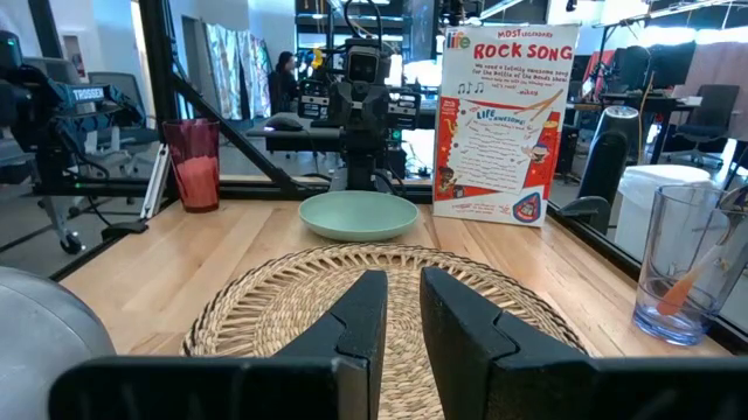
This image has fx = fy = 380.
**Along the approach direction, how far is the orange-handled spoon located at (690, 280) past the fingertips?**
The approach-axis offset between the TCP and the orange-handled spoon located at (690, 280) is 21.0 cm.

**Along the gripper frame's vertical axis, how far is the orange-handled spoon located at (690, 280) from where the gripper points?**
The up/down offset of the orange-handled spoon located at (690, 280) from the tool axis, in the gripper frame, is 12.6 cm down.

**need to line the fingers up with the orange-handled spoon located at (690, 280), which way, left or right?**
In this image, the orange-handled spoon located at (690, 280) sits on the gripper's right.

